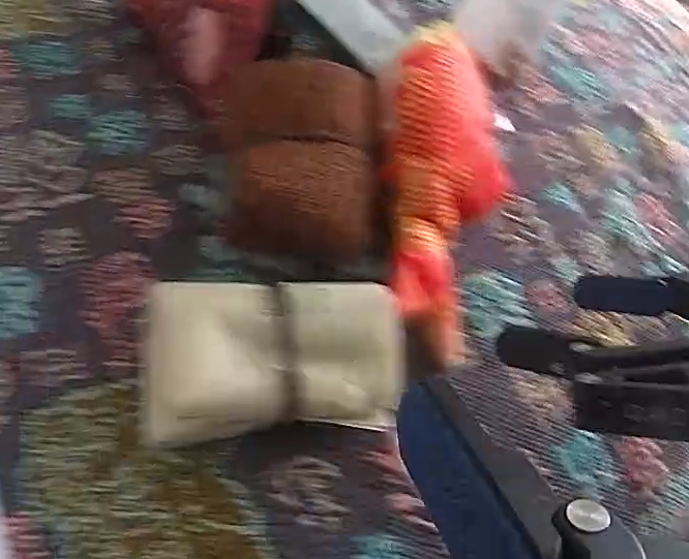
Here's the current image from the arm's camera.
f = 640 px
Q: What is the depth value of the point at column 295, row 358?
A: 0.27 m
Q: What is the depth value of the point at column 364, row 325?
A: 0.28 m
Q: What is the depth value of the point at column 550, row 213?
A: 0.43 m
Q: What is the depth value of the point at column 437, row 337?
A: 0.32 m
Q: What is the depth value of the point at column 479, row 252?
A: 0.38 m
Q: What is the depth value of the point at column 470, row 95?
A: 0.37 m
